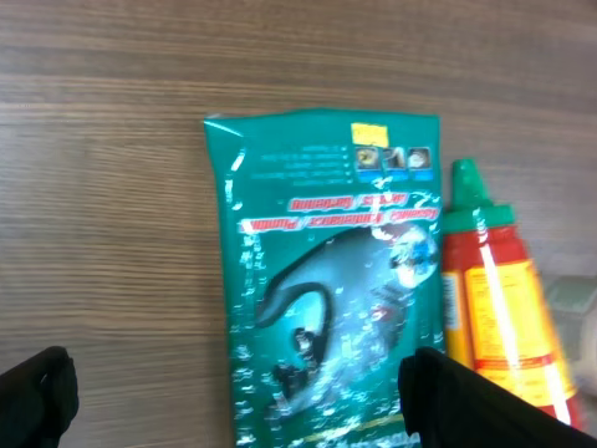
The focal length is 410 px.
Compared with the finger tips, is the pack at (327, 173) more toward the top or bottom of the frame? The pack at (327, 173) is nearer the top of the frame than the finger tips.
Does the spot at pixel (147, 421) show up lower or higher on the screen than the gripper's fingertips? The spot at pixel (147, 421) is lower in the photo.
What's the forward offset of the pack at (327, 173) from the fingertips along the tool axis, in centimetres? Looking down the gripper's axis, the fingertips are behind the pack at (327, 173) by 13 centimetres.
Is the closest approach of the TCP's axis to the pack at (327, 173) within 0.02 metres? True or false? False
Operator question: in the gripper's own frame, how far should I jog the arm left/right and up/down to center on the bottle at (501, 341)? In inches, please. To line the gripper up with the bottle at (501, 341) in its own frame, it should move 5 inches right and 3 inches down.
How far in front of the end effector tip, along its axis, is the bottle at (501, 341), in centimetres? In the gripper's forward direction, the gap from the tips to the bottle at (501, 341) measures 9 centimetres.
